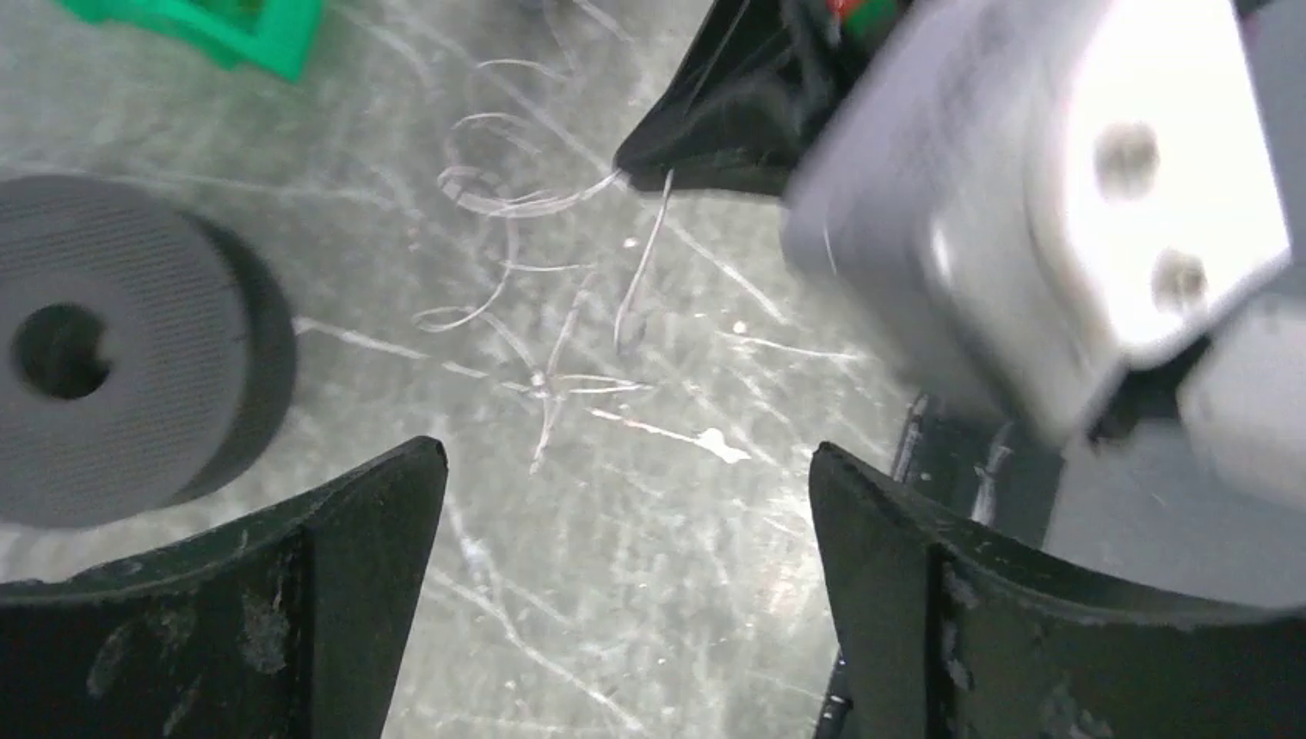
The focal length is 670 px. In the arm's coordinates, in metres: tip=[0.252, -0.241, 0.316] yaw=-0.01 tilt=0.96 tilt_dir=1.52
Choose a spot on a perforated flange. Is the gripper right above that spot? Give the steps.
Perforated flange: pixel (147, 337)
Where the gripper would land: (612, 429)
Gap right in the picture ~ -0.263 m
Gap up in the picture ~ 0.048 m
Picture right, in the arm's axes = (cos(yaw), sin(yaw)) = (cos(-0.01), sin(-0.01)) = (1.000, -0.010)
Picture up, in the arm's axes = (-sin(yaw), cos(yaw)) = (0.010, 1.000)
Move = gap right * picture right + gap up * picture up = -0.263 * (1.000, -0.010) + 0.048 * (0.010, 1.000) = (-0.263, 0.051) m
Target = tip + move = (0.252, -0.241) + (-0.263, 0.051) = (-0.011, -0.190) m
Length of the move = sqrt((-0.263)**2 + 0.051**2) = 0.268 m
Lined up (within 0.02 m)? 0.268 >= 0.02, so no
